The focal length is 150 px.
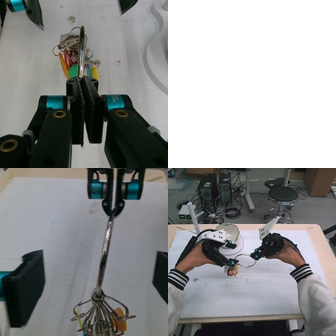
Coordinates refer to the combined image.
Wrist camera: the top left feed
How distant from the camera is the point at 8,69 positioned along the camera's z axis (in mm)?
295

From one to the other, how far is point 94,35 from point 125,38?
66mm

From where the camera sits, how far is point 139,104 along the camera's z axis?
0.28 metres

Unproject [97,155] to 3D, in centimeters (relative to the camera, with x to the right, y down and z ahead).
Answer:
(2.0, 10.9, 23.6)

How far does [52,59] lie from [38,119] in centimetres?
24.7

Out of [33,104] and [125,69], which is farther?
[125,69]

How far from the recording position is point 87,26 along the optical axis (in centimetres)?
35.4

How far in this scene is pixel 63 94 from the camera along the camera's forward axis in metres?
0.28

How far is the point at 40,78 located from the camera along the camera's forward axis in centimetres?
29.0

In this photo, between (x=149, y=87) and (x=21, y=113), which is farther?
(x=149, y=87)

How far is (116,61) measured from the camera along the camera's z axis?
0.32 meters

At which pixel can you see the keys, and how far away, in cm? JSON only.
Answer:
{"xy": [71, 66], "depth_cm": 19.2}

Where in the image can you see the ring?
(81, 45)

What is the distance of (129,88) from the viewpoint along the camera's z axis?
0.29m

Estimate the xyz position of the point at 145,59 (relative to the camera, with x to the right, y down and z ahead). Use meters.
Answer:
(0.117, -0.047, 0.310)

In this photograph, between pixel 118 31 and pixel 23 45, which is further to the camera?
pixel 118 31

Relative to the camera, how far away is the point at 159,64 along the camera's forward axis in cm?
29.8

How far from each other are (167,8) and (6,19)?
14.88 inches

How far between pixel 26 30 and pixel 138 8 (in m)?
0.28
